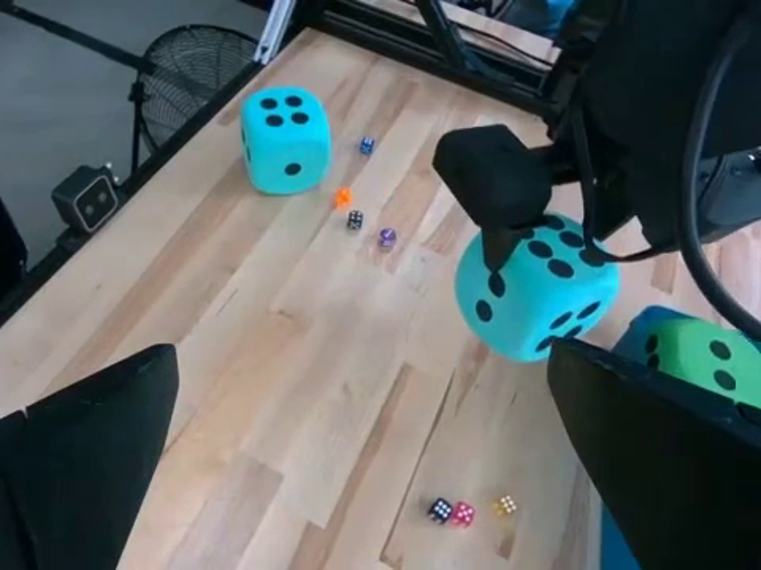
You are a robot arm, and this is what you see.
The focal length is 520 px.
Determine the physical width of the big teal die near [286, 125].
0.085 metres.

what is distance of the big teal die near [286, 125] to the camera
0.496 metres.

